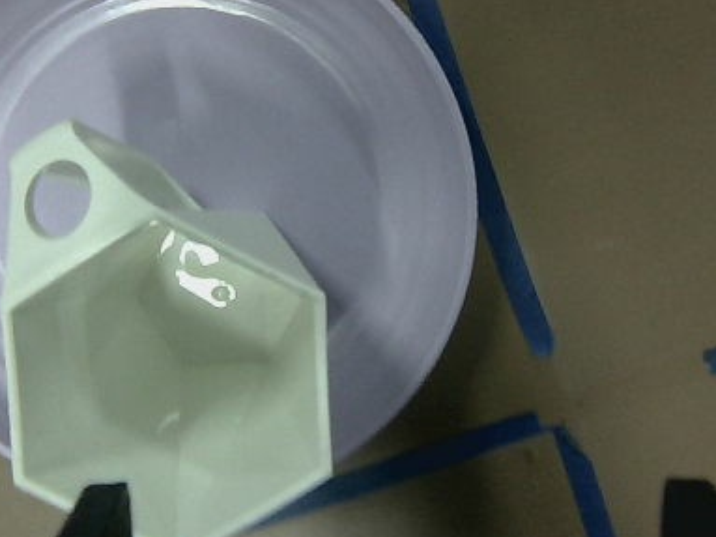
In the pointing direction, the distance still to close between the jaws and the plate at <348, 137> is 0.147 m.
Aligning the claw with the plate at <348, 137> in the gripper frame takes 0.007 m to the left and 0.057 m up.
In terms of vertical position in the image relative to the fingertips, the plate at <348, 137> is further up.
